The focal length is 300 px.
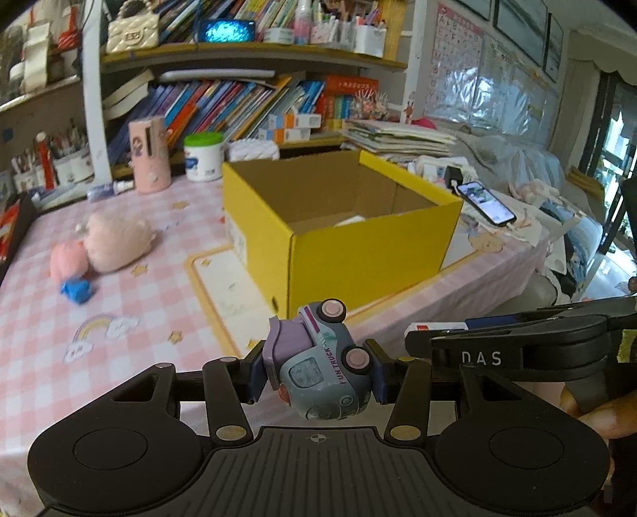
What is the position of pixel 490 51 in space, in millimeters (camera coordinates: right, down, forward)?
(1094, -1430, 1262)

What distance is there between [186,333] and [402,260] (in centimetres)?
25.1

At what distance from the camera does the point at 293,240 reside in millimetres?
231

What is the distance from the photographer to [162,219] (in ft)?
1.539

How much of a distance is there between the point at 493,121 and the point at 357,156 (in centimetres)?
191.3

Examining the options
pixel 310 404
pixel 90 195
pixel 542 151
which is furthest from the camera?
pixel 542 151

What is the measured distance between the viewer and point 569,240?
1.165 m

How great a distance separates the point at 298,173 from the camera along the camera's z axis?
0.436 meters

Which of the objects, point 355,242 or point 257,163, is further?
point 257,163

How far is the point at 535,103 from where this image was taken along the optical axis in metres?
1.862

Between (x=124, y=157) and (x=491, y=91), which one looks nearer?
(x=124, y=157)

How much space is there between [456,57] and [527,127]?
1.402m

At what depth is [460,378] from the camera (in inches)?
3.37

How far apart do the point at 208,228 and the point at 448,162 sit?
647 millimetres

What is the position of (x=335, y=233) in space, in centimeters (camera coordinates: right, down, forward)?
(1.3, -3.4, 25.0)

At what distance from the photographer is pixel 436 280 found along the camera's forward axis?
0.398 metres

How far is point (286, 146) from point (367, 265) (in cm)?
61.0

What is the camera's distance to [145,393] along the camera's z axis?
0.255 ft

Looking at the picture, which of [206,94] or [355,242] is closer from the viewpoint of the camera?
[355,242]

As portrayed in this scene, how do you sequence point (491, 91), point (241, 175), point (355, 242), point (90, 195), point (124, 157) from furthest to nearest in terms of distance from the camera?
point (491, 91)
point (124, 157)
point (90, 195)
point (241, 175)
point (355, 242)

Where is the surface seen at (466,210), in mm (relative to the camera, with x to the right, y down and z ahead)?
(330, -145, 605)

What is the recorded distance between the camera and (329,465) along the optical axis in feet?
0.167

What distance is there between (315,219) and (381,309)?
22.3cm
